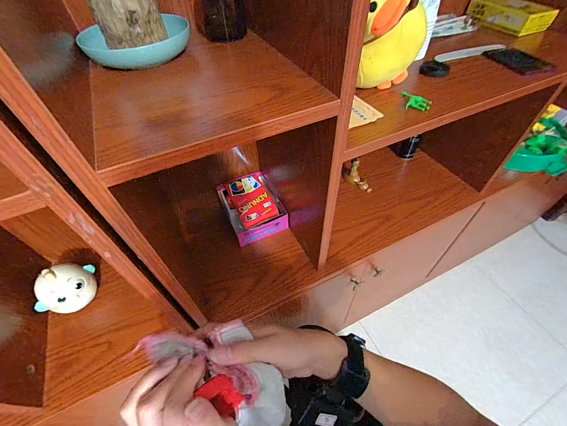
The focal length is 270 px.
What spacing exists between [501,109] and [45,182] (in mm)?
845

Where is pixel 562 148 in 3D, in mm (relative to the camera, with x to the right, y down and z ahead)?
(747, -171, 720)

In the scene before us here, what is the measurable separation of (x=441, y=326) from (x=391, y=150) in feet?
2.339

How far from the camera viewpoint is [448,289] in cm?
110.5

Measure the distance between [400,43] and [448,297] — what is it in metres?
1.044

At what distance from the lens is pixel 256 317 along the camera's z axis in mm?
576

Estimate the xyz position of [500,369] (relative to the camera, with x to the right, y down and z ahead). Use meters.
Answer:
(0.777, 0.558, 0.965)

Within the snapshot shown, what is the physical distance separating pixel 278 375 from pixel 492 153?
744 mm

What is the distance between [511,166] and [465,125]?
0.274m

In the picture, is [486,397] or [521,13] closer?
[521,13]

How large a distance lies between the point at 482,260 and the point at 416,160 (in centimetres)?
68.3

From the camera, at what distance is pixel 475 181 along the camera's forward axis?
73.8 cm

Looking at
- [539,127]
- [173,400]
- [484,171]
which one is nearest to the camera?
[173,400]

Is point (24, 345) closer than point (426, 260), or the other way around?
point (24, 345)

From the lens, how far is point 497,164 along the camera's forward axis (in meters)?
0.675

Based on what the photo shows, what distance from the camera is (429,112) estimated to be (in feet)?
1.342

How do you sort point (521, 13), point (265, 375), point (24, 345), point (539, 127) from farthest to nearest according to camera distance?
point (539, 127) > point (521, 13) > point (24, 345) > point (265, 375)

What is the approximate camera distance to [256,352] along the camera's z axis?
24.4 centimetres

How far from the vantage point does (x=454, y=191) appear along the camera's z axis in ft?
2.394

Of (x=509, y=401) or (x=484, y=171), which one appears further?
(x=509, y=401)

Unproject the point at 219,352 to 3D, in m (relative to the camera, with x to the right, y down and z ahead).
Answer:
(-0.054, 0.118, 0.228)

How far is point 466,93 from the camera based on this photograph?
429mm

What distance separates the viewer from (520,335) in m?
0.987
